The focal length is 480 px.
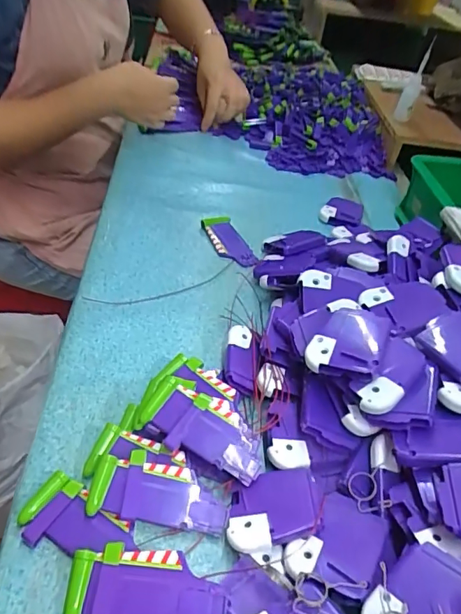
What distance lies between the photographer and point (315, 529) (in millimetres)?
298

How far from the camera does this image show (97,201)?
793mm

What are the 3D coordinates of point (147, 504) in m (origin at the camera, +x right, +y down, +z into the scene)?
(-0.054, 0.128, 0.312)

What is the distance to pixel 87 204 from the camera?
781 mm

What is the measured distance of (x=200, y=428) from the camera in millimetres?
334

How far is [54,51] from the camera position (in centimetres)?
67.3

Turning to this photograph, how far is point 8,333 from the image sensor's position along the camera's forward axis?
88.6 cm

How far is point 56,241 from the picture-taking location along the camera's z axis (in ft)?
2.547

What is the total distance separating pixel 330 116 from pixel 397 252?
346 mm

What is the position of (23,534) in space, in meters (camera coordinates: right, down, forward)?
(-0.128, 0.141, 0.297)

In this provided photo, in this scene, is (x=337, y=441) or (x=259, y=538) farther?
(x=337, y=441)

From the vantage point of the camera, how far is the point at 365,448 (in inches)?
13.39

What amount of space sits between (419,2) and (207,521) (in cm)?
125.5

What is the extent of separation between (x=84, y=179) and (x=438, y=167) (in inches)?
20.64

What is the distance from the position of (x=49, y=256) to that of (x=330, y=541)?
25.17 inches

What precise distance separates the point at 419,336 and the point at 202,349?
184mm

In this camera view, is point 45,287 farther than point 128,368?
Yes

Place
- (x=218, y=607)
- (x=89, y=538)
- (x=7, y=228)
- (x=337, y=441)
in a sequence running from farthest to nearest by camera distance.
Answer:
(x=7, y=228)
(x=337, y=441)
(x=89, y=538)
(x=218, y=607)

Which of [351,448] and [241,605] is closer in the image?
[241,605]

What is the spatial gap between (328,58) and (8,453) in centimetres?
96.9

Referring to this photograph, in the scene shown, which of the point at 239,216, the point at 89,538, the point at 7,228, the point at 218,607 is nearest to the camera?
the point at 218,607

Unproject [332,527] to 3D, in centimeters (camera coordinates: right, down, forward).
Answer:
(6.9, 14.9, 32.5)

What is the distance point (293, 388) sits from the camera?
0.376m
